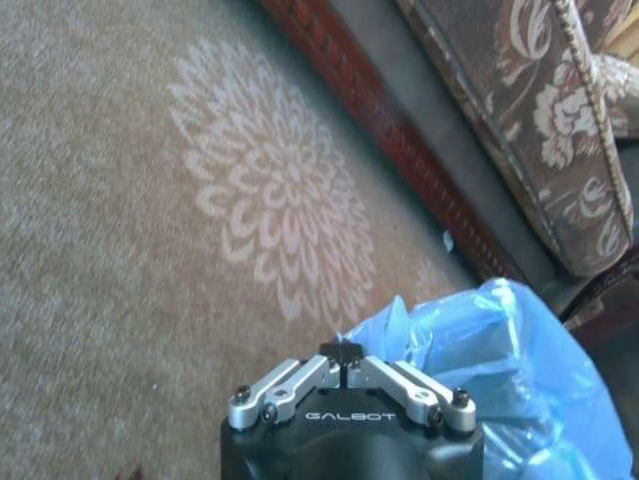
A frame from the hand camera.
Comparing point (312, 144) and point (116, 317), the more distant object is point (312, 144).
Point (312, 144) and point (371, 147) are 308 mm apart.
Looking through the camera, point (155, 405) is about 278 mm away.
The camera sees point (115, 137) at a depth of 348 mm.
